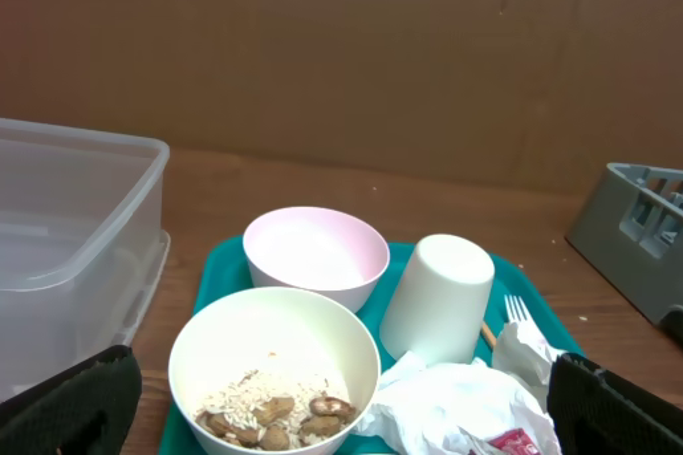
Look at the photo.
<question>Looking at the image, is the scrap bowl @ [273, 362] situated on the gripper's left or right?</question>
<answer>Left.</answer>
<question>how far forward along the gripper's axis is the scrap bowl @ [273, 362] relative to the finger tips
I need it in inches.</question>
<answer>6 in.</answer>
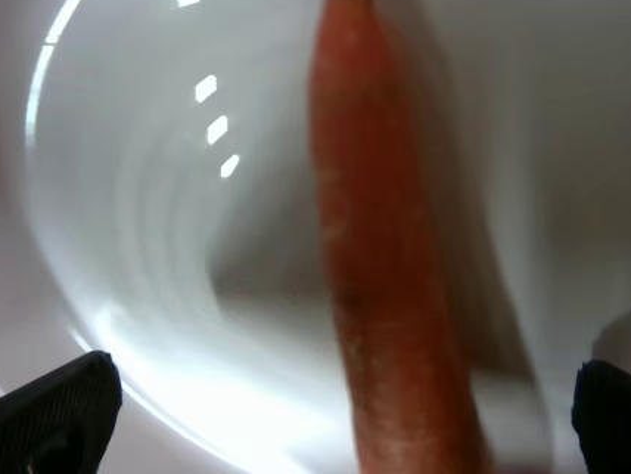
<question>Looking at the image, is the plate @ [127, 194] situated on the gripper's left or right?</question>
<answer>Left.</answer>
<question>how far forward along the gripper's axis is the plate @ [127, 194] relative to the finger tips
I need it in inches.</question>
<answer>1 in.</answer>
